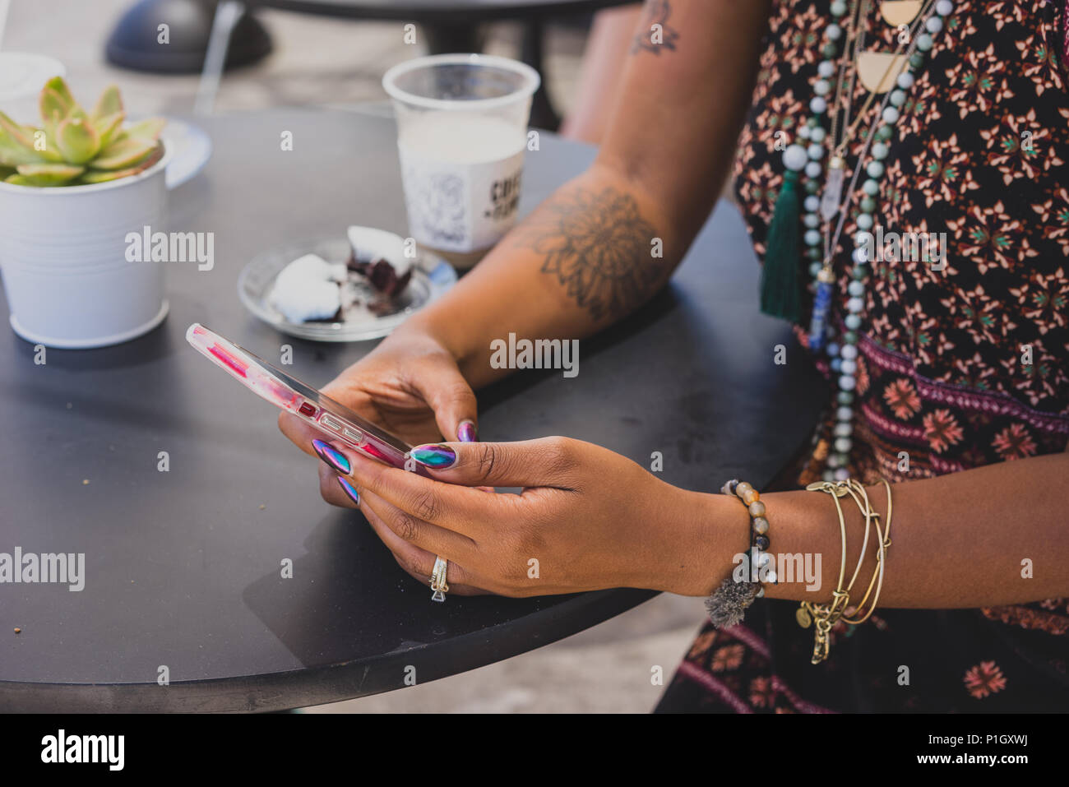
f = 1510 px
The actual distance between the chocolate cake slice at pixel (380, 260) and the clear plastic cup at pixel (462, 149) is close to 9.3 cm.
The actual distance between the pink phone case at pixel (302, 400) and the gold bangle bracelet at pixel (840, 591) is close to 29.4 cm.
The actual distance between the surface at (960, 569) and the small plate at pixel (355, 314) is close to 37.0 cm.
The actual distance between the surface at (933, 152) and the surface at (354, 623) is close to 39.5 cm.
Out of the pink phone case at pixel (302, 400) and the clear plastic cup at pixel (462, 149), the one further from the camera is the clear plastic cup.
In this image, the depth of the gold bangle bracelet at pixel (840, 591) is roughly 77.4 cm.
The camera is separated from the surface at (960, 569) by 77.3 cm.
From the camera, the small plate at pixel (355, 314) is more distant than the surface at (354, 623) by 18.8 cm.
